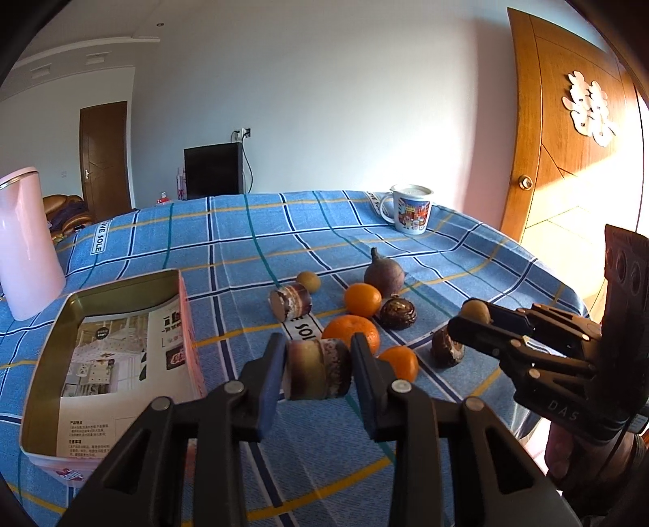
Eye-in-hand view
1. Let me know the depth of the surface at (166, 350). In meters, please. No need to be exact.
around 0.19 meters
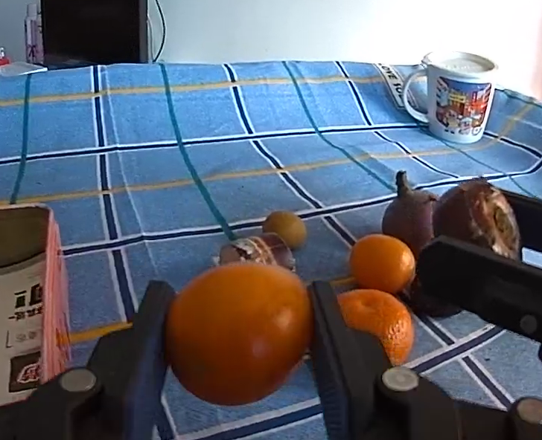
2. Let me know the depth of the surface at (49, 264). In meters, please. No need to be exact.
around 0.19 meters
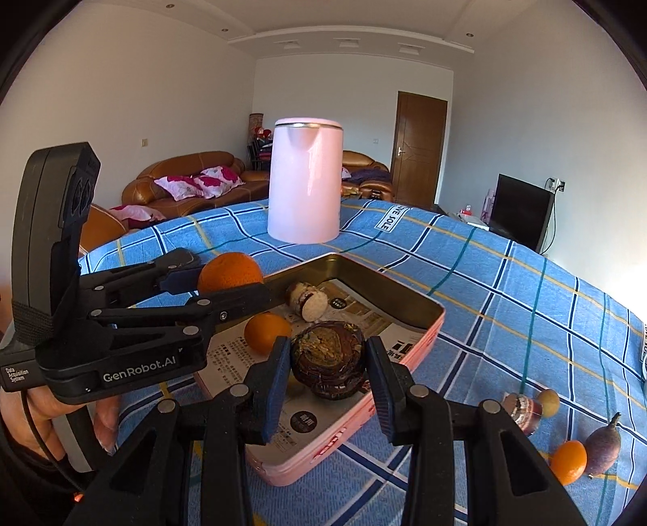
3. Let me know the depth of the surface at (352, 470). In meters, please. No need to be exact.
around 0.12 meters
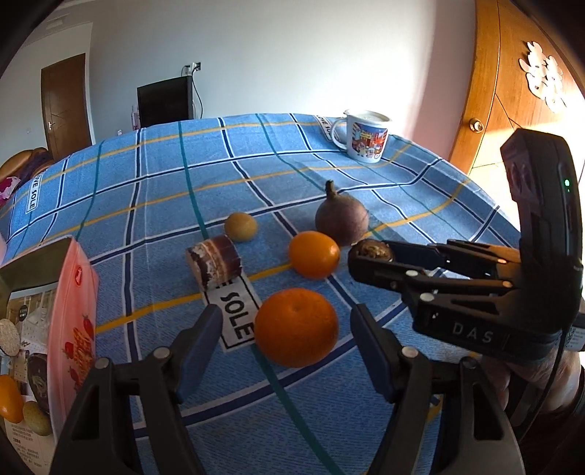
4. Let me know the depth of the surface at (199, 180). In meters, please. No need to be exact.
around 0.28 meters
